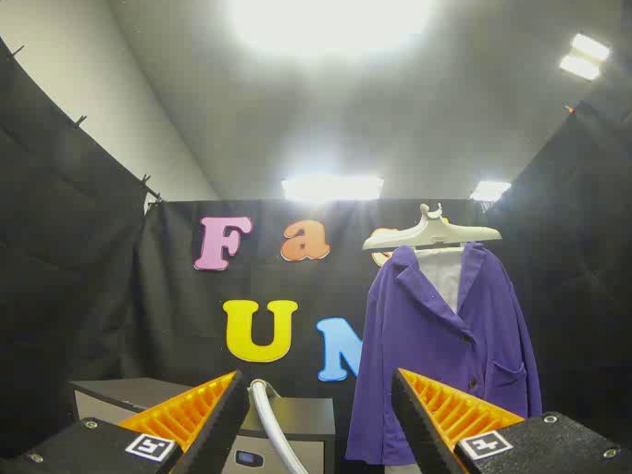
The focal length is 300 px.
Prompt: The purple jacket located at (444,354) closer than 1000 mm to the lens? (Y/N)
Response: Y

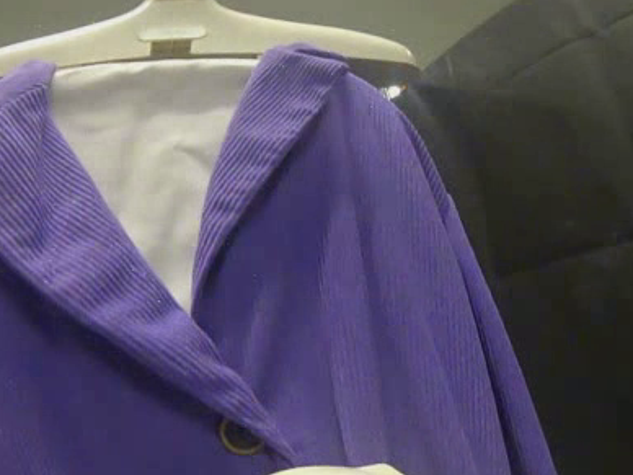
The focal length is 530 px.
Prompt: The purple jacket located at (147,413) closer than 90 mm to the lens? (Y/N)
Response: N

